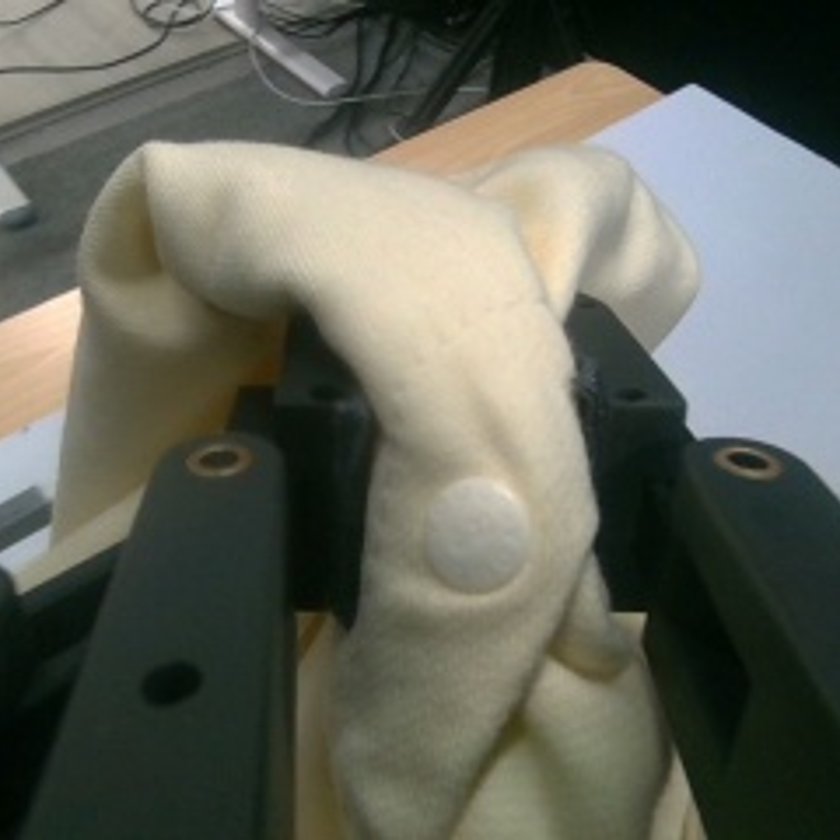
**Question:** Give a pixel on the round white snap button, and its distance along the optical axis in centimetres. Not visible? Then just say n/a.
**Answer:** column 477, row 533, 7.9 centimetres

**Question:** Find the cloth. Give the pixel, then the depth in centimetres. Not visible? Then just say n/a.
**Answer:** column 439, row 351, 8.3 centimetres

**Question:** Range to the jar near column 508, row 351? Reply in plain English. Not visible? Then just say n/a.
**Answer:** n/a

